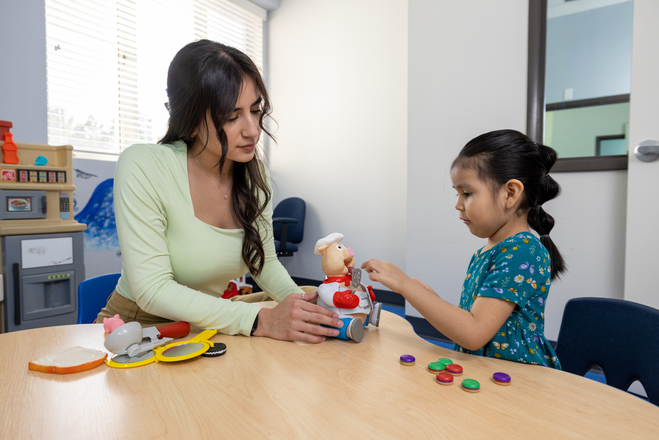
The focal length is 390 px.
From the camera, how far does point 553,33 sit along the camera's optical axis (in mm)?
1964

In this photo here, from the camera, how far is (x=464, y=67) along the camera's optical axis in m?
2.18

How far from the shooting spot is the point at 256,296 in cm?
119

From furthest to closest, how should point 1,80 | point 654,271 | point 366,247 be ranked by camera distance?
point 366,247 > point 1,80 > point 654,271

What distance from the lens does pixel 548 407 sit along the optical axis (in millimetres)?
546

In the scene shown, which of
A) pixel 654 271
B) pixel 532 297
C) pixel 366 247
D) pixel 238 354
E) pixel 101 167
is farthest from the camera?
pixel 366 247

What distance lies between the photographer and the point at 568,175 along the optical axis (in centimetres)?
195

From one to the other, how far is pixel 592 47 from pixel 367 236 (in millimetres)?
2028

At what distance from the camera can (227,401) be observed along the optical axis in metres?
0.55

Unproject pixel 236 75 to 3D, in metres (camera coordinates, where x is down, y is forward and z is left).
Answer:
(-0.35, 0.95, 0.23)

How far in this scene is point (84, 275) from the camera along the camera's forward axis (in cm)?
215

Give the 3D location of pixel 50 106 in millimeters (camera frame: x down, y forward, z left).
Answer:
(-748, 2572, 1833)

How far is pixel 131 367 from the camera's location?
67 cm

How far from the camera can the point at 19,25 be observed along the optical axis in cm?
236

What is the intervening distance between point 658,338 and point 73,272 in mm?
2410

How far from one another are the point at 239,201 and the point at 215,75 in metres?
0.33

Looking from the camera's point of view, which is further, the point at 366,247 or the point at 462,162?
the point at 366,247

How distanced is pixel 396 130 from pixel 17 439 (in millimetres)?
3036

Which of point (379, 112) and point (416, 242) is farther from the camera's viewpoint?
point (379, 112)

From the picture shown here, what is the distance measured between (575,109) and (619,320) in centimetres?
141

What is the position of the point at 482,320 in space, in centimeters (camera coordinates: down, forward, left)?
(20, 79, -31)

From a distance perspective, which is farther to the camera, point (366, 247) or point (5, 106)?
point (366, 247)

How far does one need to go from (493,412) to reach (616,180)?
176cm
